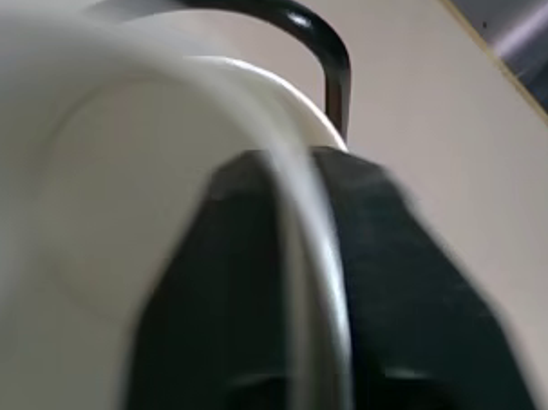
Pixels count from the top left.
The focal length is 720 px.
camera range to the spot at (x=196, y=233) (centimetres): 7
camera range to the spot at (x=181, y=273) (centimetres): 7
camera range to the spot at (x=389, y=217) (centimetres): 7
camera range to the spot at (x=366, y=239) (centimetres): 7
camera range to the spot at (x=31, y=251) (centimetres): 13
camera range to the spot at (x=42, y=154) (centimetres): 12
